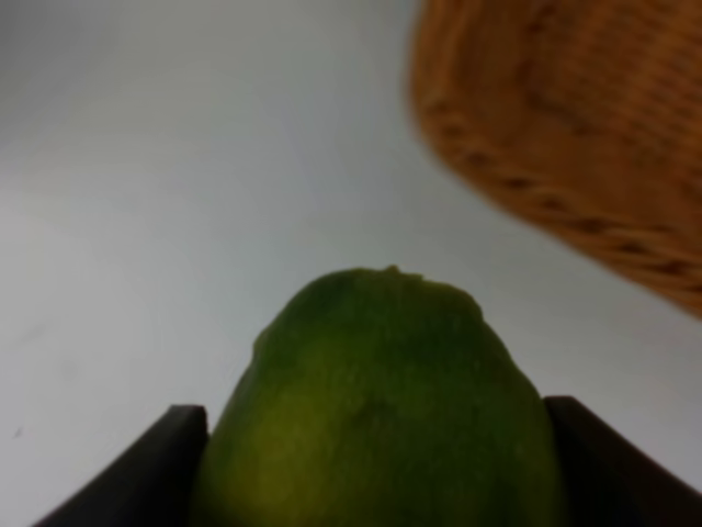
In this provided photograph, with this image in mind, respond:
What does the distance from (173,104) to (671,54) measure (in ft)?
0.568

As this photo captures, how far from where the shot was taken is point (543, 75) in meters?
0.224

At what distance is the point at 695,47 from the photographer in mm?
223

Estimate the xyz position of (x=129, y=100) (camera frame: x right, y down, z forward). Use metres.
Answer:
(-0.080, -0.061, 0.241)

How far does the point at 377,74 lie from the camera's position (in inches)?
9.53

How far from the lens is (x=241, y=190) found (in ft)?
0.806

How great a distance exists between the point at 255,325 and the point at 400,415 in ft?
0.545

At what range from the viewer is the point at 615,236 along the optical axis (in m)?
0.181

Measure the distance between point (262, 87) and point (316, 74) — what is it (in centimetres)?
2.0

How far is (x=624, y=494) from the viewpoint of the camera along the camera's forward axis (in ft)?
0.281

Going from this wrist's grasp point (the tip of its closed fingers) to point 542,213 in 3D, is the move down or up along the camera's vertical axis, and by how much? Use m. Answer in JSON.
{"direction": "up", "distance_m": 0.046}

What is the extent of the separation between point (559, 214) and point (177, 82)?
0.473ft

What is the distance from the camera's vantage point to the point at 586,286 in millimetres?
252

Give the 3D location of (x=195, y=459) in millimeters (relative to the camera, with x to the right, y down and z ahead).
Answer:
(-26, 32, 111)

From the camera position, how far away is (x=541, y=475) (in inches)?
3.76

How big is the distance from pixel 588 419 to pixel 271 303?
159mm

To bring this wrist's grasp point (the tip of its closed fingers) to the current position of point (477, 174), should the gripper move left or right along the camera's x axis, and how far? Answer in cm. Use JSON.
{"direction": "right", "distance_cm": 3.0}

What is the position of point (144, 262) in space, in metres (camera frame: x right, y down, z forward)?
(-0.077, -0.002, 0.248)

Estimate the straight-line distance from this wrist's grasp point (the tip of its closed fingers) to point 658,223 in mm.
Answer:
111

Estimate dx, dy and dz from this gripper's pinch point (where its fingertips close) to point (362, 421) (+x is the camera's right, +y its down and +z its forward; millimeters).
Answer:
(-3, -10, -31)

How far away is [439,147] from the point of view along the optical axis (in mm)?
184

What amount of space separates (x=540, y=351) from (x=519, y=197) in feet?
0.304
